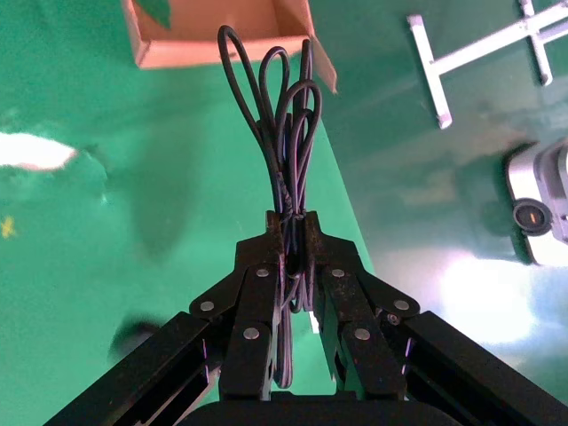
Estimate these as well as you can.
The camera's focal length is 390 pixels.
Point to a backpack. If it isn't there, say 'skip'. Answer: skip
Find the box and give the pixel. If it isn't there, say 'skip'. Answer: (190,52)
